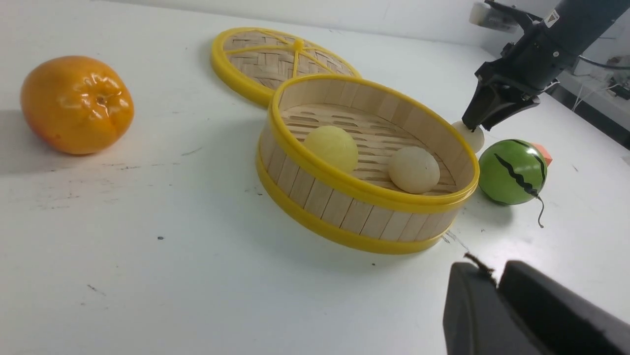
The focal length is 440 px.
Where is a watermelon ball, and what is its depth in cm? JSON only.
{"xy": [513, 165], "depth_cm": 48.8}
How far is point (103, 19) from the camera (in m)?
0.59
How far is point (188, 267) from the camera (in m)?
0.32
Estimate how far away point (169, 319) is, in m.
0.29
